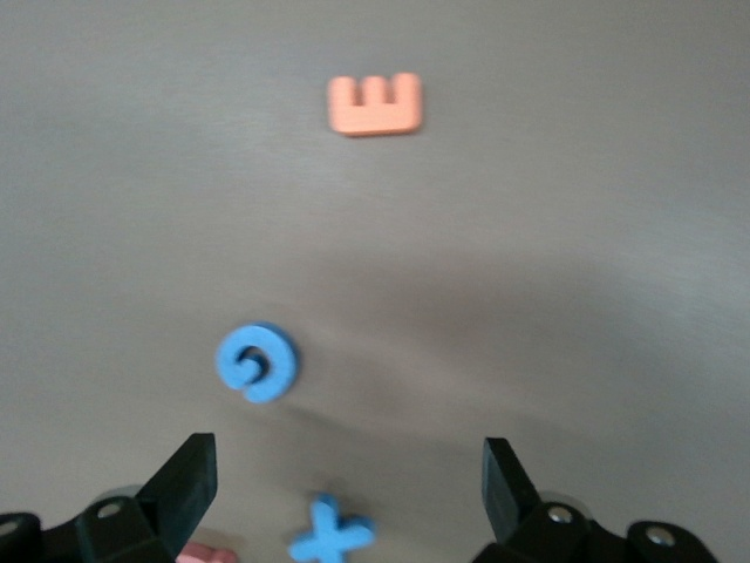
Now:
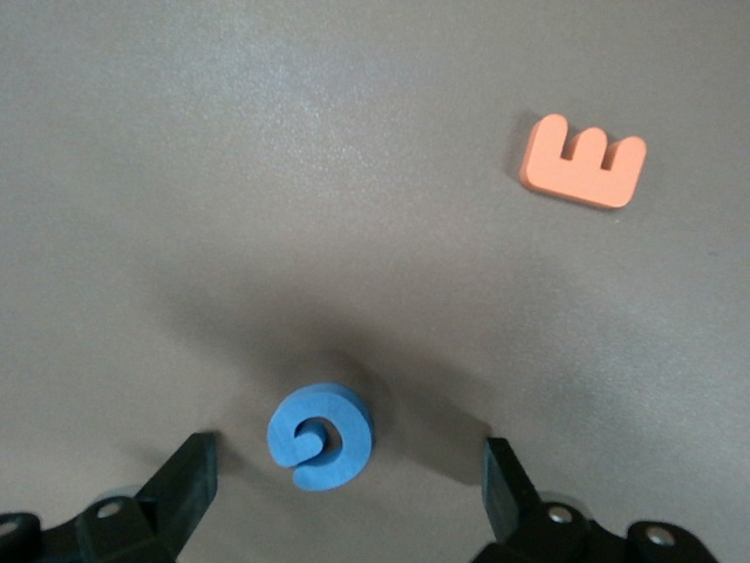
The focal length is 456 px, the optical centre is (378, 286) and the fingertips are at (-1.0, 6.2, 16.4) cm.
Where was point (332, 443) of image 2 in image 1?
[267, 364]
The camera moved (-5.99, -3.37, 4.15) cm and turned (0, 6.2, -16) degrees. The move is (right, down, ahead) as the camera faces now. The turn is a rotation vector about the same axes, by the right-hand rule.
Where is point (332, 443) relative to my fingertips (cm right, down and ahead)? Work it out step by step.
Match in image 1: (267, 364)
Lens distortion: small
Corrected for the turn = (267, 364) rotated by (0, -6.2, 16) degrees = (196, 325)
Parallax in x = 196 - 332 = -136 px
Pixels from centre = 196 - 378 = -182 px
Depth = (focal length · move right - pixels from centre · move ahead) / parallax = (456 · (-5.99) - (-182) · 4.15) / (-136) = (-2731.44 - (-755.3)) / (-136) = -1976.14 / (-136) = 14.5 cm
Right of the camera = (x - centre x) · depth / focal length = (332 - 378) · 14.5 / 456 = -1.5 cm
Down from the camera = (y - centre y) · depth / focal length = (443 - 286) · 14.5 / 456 = 5.0 cm
Offset = (right, down, depth) - fingertips = (-1.5, 5.0, 14.5) - (-1.0, 6.2, 16.4) = (-0.5, -1.2, -1.9) cm
Would the fingertips close on that exact spot? maybe
